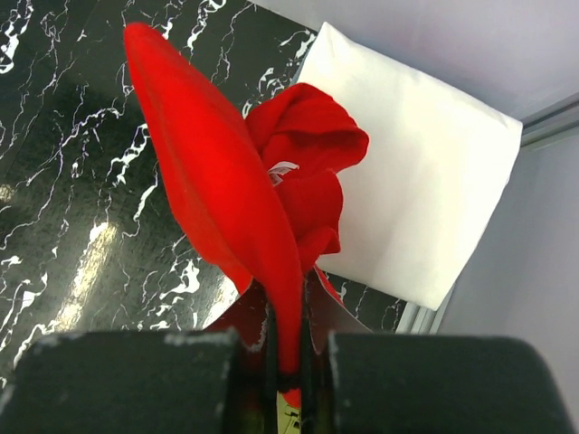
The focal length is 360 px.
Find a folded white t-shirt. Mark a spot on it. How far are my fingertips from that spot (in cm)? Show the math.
Where the fingertips would meet: pixel (288, 267), depth ~ 14.9 cm
Folded white t-shirt: pixel (417, 180), depth ~ 35.1 cm
Forward = object depth - fingertip depth = 35.1 - 14.9 = 20.2 cm
Right of the fingertips ~ 12.5 cm
Down from the fingertips ~ -6.0 cm
Distance = sqrt(forward**2 + right**2 + down**2) = sqrt(20.2**2 + 12.5**2 + (-6.0)**2) = 24.5 cm
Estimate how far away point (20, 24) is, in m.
0.431
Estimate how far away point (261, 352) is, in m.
0.069
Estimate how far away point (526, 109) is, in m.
0.431
